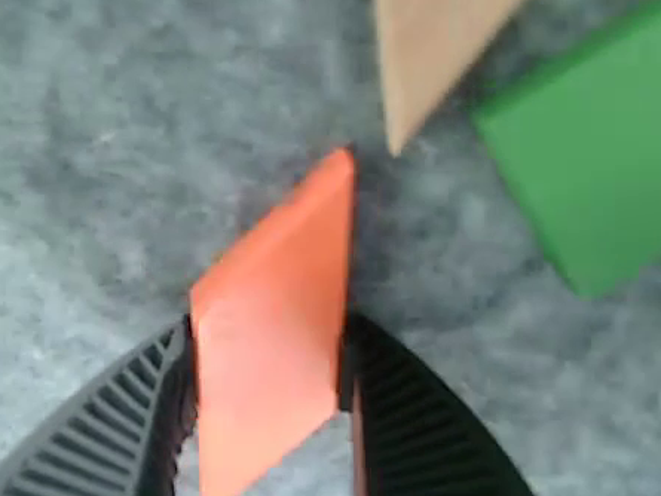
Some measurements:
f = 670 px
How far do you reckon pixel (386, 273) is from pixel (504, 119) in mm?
35
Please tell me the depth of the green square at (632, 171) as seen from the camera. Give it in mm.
104
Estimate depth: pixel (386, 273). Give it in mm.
120
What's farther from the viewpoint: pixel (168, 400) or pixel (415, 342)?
pixel (415, 342)
